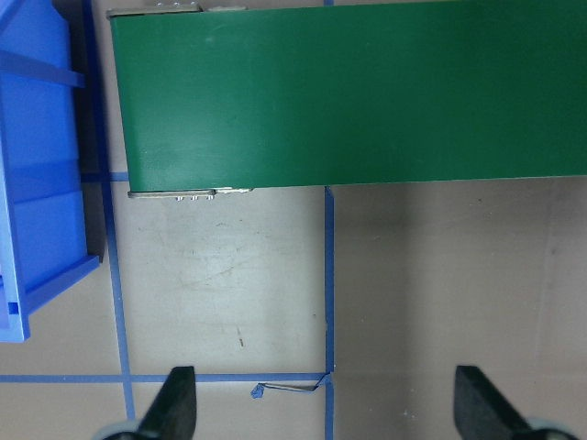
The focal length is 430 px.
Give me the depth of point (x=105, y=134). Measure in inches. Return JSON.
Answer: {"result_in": 17.6}
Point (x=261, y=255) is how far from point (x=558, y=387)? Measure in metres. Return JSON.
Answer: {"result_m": 0.382}
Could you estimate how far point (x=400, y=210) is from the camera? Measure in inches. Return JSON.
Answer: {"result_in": 18.1}
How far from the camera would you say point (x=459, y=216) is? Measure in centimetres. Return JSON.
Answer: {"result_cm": 46.0}
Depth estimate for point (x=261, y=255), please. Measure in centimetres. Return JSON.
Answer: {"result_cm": 47.1}
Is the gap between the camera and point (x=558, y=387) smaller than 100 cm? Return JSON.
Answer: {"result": true}
